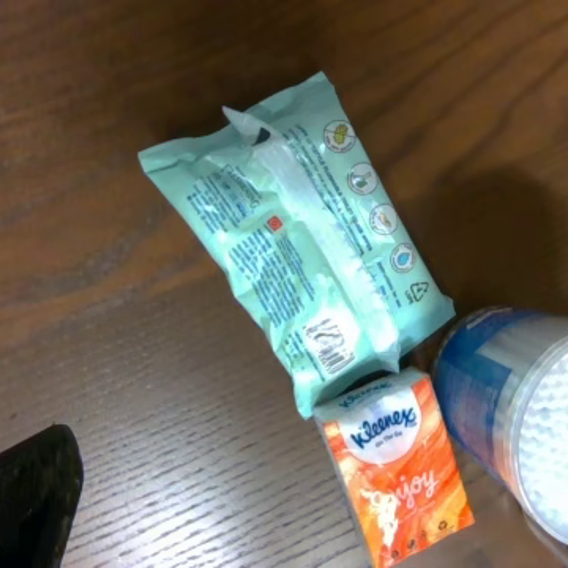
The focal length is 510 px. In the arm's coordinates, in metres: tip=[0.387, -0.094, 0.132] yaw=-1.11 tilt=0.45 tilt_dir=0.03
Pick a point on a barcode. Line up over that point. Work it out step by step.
Barcode: pixel (325, 338)
Spot straight below the gripper: (272, 358)
Error right in the image ≈ 0.023 m
Error up in the image ≈ 0.009 m
Image right, in the arm's axes = (cos(yaw), sin(yaw)) = (cos(-1.11), sin(-1.11)) = (0.445, -0.896)
Image up, in the arm's axes = (-sin(yaw), cos(yaw)) = (0.896, 0.445)
Move = error right × image right + error up × image up = 0.023 × (0.445, -0.896) + 0.009 × (0.896, 0.445) = (0.018, -0.017) m
Target = tip + move = (0.387, -0.094) + (0.018, -0.017) = (0.405, -0.111) m
Distance to move = √(0.018² + (-0.017)²) = 0.025 m
Lined up to begin with (within 0.02 m)? 0.025 ≥ 0.02, so no
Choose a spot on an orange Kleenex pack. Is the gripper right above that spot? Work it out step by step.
Orange Kleenex pack: pixel (382, 420)
Spot straight below the gripper: (272, 358)
Error right in the image ≈ 0.045 m
Error up in the image ≈ -0.026 m
Image right, in the arm's axes = (cos(yaw), sin(yaw)) = (cos(-1.11), sin(-1.11)) = (0.445, -0.896)
Image up, in the arm's axes = (-sin(yaw), cos(yaw)) = (0.896, 0.445)
Move = error right × image right + error up × image up = 0.045 × (0.445, -0.896) + (-0.026) × (0.896, 0.445) = (-0.003, -0.052) m
Target = tip + move = (0.387, -0.094) + (-0.003, -0.052) = (0.384, -0.146) m
Distance to move = √((-0.003)² + (-0.052)²) = 0.052 m
Lined up (within 0.02 m)? 0.052 ≥ 0.02, so no
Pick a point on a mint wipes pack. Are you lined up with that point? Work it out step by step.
Mint wipes pack: pixel (269, 183)
Spot straight below the gripper: (272, 358)
Error right in the image ≈ -0.002 m
Error up in the image ≈ 0.072 m
Image right, in the arm's axes = (cos(yaw), sin(yaw)) = (cos(-1.11), sin(-1.11)) = (0.445, -0.896)
Image up, in the arm's axes = (-sin(yaw), cos(yaw)) = (0.896, 0.445)
Move = error right × image right + error up × image up = -0.002 × (0.445, -0.896) + 0.072 × (0.896, 0.445) = (0.064, 0.034) m
Target = tip + move = (0.387, -0.094) + (0.064, 0.034) = (0.451, -0.060) m
Distance to move = √(0.064² + 0.034²) = 0.072 m
Lined up (within 0.02 m)? 0.072 ≥ 0.02, so no
